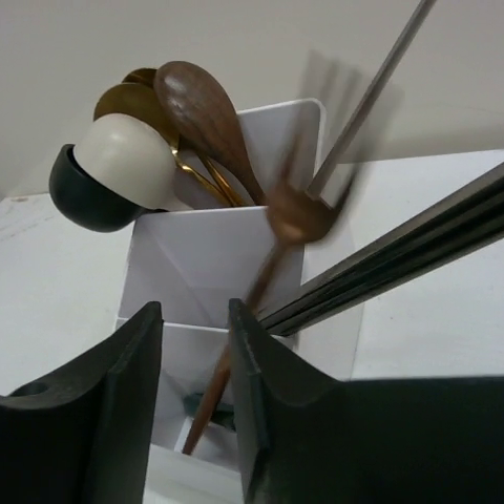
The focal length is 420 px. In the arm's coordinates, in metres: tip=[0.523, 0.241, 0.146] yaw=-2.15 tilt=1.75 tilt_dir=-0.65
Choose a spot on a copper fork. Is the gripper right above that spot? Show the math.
Copper fork: pixel (297, 215)
Where the gripper would land: (286, 452)
Error right in the picture ≈ 0.044 m
Error up in the picture ≈ 0.032 m
Picture right, in the arm's axes = (cos(yaw), sin(yaw)) = (cos(-2.15), sin(-2.15)) = (-0.547, -0.837)
Picture up, in the arm's axes = (-sin(yaw), cos(yaw)) = (0.837, -0.547)
Move = error right × picture right + error up × picture up = 0.044 × (-0.547, -0.837) + 0.032 × (0.837, -0.547) = (0.003, -0.054) m
Goal = tip + move = (0.523, 0.241) + (0.003, -0.054) = (0.526, 0.187) m
Length of the move = √(0.003² + (-0.054)²) = 0.054 m
Lined up (within 0.02 m)? 0.054 ≥ 0.02, so no
